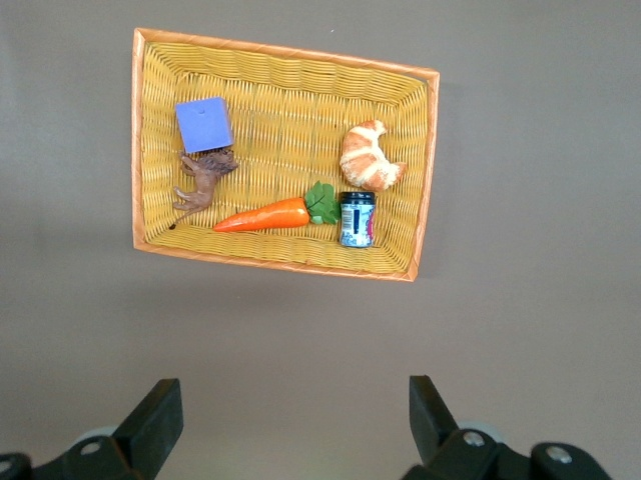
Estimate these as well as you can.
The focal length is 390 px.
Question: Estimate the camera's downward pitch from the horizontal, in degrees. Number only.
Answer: 82

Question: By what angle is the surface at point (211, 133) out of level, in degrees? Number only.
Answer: 6

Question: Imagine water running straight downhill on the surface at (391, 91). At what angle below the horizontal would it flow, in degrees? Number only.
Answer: 63

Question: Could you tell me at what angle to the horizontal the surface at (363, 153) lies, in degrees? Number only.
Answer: 20

